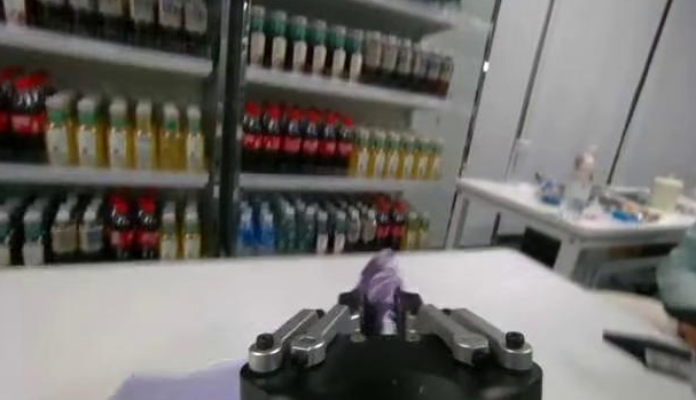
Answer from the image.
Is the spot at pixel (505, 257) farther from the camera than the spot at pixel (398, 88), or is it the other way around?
The spot at pixel (398, 88).
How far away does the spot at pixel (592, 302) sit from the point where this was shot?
Approximately 60.8 cm.
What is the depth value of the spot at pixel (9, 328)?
Approximately 36.3 cm.
